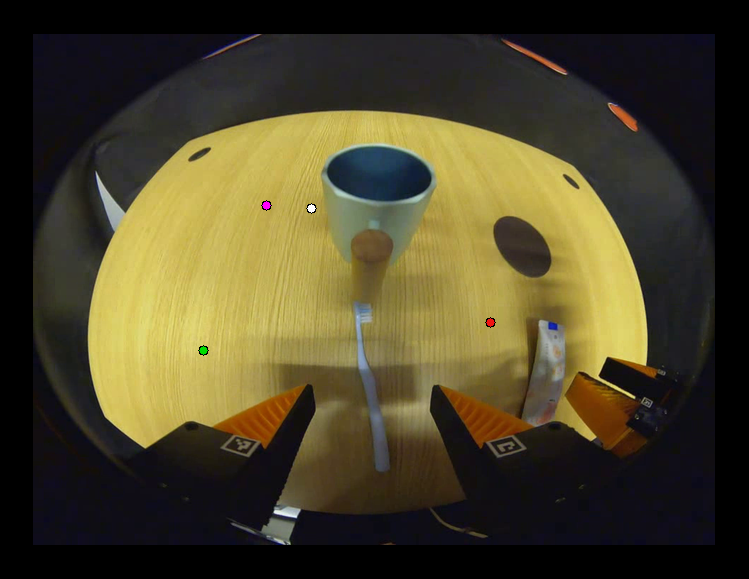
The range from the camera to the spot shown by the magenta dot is 22.5 centimetres.
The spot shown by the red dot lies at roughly 19.7 centimetres from the camera.
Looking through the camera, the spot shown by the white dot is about 22.7 centimetres away.
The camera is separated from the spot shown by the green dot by 16.4 centimetres.
